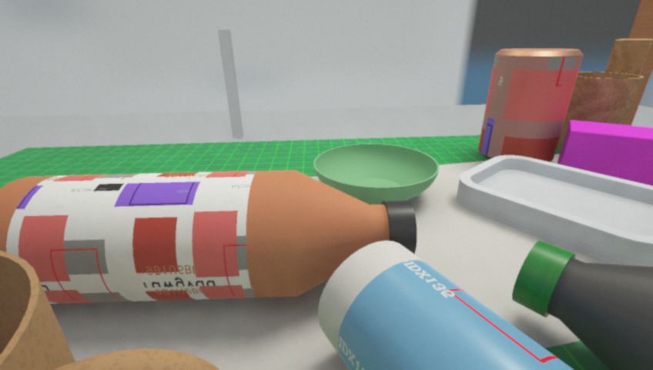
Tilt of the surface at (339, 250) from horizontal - 84°
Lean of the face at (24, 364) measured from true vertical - 1°
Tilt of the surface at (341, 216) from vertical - 44°
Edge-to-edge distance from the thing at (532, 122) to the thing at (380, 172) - 102 millimetres
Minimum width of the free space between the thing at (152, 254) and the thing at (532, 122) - 210 millimetres
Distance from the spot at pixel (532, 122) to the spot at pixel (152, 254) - 336 millimetres
